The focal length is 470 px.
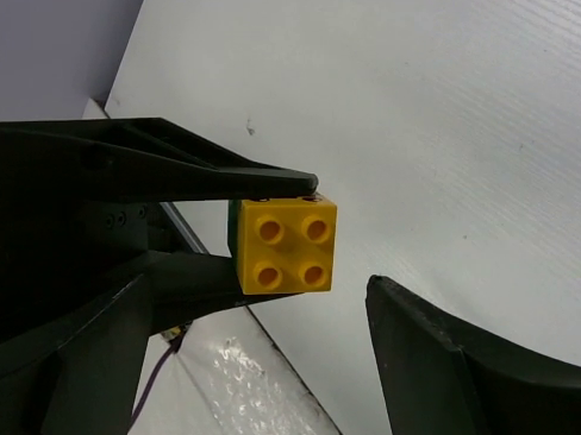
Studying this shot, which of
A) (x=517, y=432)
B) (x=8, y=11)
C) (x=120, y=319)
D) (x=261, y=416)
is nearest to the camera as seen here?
(x=517, y=432)

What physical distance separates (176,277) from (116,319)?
6.3 centimetres

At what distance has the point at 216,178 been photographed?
0.519 feet

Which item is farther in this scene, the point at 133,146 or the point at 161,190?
the point at 133,146

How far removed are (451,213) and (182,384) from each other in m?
0.367

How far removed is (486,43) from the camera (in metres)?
0.323

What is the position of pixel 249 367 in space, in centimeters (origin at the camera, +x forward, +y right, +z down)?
(46.5, -4.1, 15.0)

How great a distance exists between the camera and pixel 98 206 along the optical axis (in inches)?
6.92

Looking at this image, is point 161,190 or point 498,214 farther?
point 498,214

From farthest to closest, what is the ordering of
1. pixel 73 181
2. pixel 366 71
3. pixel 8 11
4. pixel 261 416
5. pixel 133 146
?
pixel 8 11, pixel 261 416, pixel 366 71, pixel 133 146, pixel 73 181

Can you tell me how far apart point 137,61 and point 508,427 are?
2.103 feet

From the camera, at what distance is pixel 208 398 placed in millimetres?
506

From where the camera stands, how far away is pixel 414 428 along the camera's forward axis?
10.4cm

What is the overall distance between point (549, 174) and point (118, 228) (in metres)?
0.256

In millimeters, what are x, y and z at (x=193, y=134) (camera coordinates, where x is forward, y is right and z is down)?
(195, -41, -35)

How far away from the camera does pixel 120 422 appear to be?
11.5cm

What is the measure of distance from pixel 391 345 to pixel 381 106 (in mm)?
283

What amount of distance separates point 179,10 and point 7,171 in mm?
494

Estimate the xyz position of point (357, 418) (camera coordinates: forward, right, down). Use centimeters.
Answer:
(38.3, 5.4, 16.4)

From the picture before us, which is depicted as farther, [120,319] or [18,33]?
[18,33]

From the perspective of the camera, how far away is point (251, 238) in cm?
15.7

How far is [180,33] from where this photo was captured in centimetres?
54.9

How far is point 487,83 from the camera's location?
0.322 meters
